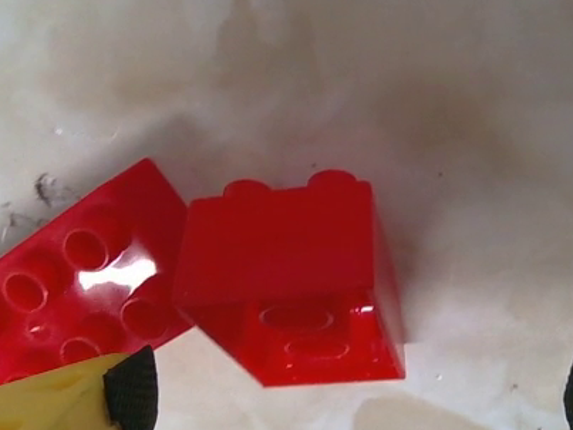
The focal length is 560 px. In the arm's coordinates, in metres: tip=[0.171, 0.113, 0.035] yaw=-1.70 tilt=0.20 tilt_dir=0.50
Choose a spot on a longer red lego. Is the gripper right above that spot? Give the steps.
Longer red lego: pixel (37, 298)
Where the gripper would land: (364, 350)
Gap right in the picture ~ -0.063 m
Gap up in the picture ~ 0.006 m
Picture right, in the arm's axes = (cos(yaw), sin(yaw)) = (cos(-1.70), sin(-1.70)) = (-0.129, -0.992)
Picture up, in the arm's axes = (-sin(yaw), cos(yaw)) = (0.992, -0.129)
Move = gap right * picture right + gap up * picture up = -0.063 * (-0.129, -0.992) + 0.006 * (0.992, -0.129) = (0.014, 0.062) m
Target = tip + move = (0.171, 0.113) + (0.014, 0.062) = (0.185, 0.175) m
Distance to move = sqrt(0.014**2 + 0.062**2) = 0.064 m
Lined up (within 0.02 m)? 0.064 >= 0.02, so no
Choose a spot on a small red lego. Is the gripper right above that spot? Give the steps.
Small red lego: pixel (292, 285)
Where the gripper would land: (364, 350)
Gap right in the picture ~ -0.010 m
Gap up in the picture ~ 0.017 m
Picture right, in the arm's axes = (cos(yaw), sin(yaw)) = (cos(-1.70), sin(-1.70)) = (-0.129, -0.992)
Picture up, in the arm's axes = (-sin(yaw), cos(yaw)) = (0.992, -0.129)
Move = gap right * picture right + gap up * picture up = -0.010 * (-0.129, -0.992) + 0.017 * (0.992, -0.129) = (0.018, 0.008) m
Target = tip + move = (0.171, 0.113) + (0.018, 0.008) = (0.189, 0.121) m
Distance to move = sqrt(0.018**2 + 0.008**2) = 0.01970 m
Lined up (within 0.02 m)? 0.01970 < 0.02, so yes
